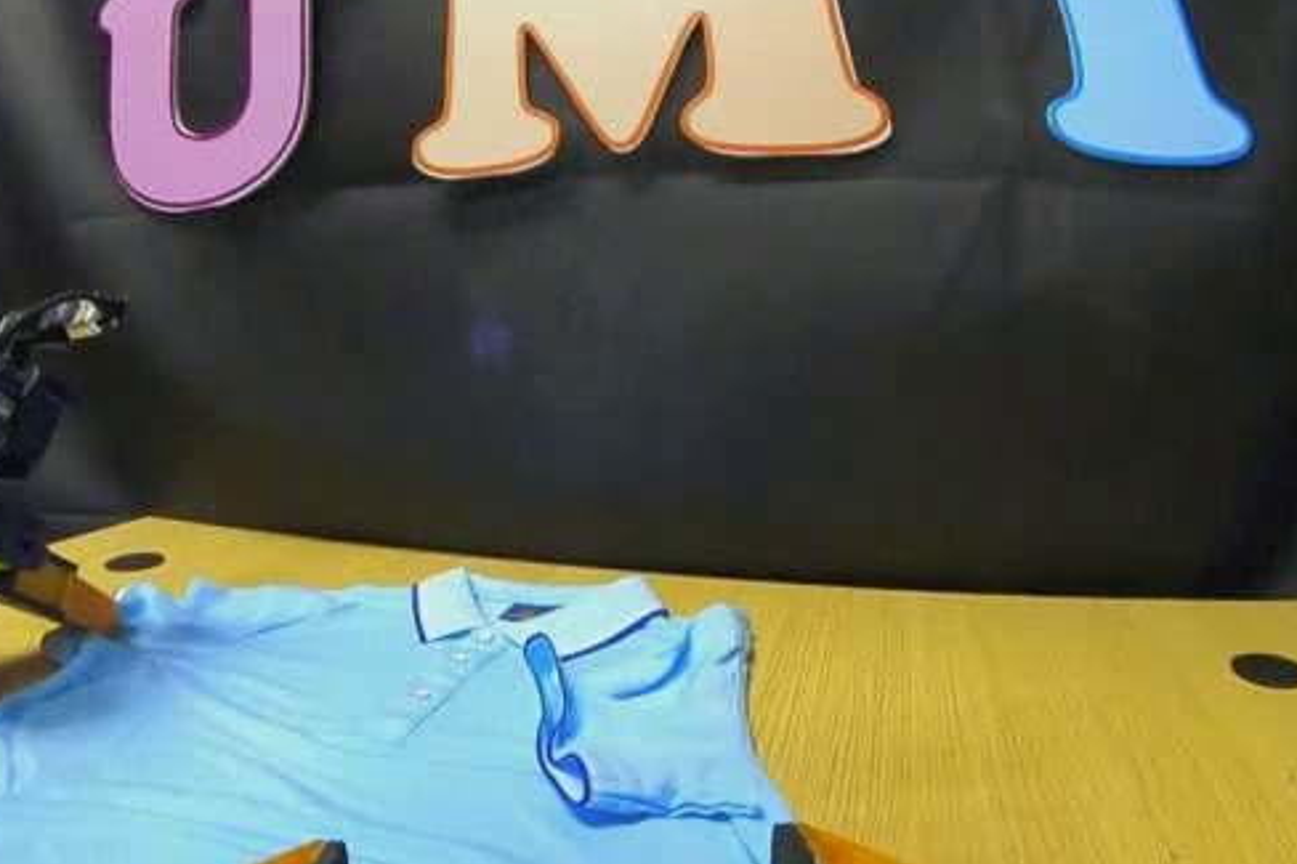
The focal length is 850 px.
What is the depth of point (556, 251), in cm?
61.3
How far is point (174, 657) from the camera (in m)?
0.439
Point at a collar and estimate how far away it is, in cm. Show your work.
Pixel: (609, 610)
Opposite edges: (412, 605), (648, 619)
Apparent span = √((648 - 412)² + (619 - 605)²) = 236 px
True span ≈ 14.9 cm
Distance = focal length × true span / apparent span = 850 × 14.9 / 236 = 53.7 cm
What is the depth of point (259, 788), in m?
0.322
